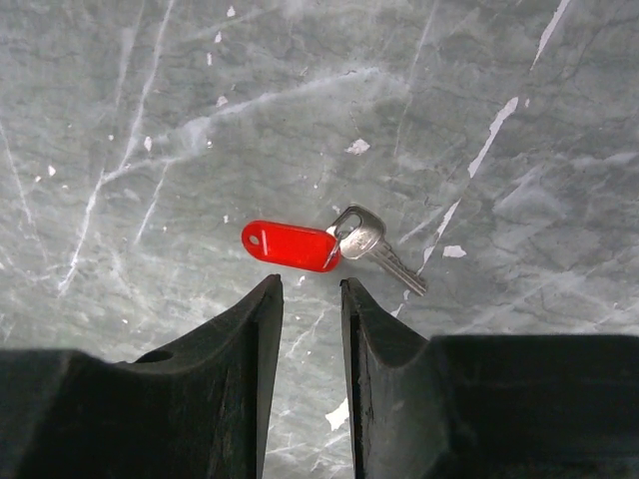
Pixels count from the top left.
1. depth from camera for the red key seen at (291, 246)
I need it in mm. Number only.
185
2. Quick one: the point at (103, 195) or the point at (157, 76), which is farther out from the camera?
point at (103, 195)
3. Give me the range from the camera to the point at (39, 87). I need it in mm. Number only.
180
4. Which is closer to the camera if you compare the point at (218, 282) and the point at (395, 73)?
point at (395, 73)
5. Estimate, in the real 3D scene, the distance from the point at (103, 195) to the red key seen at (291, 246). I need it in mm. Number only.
104
